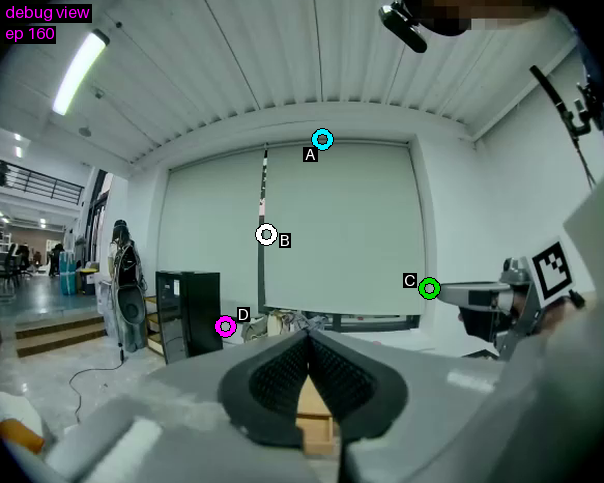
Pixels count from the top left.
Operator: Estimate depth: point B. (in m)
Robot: 1.68
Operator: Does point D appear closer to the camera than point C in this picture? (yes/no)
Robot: No.
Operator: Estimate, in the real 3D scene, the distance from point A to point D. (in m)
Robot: 2.46
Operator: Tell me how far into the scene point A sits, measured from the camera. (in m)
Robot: 1.68
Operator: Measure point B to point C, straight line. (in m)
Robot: 1.77
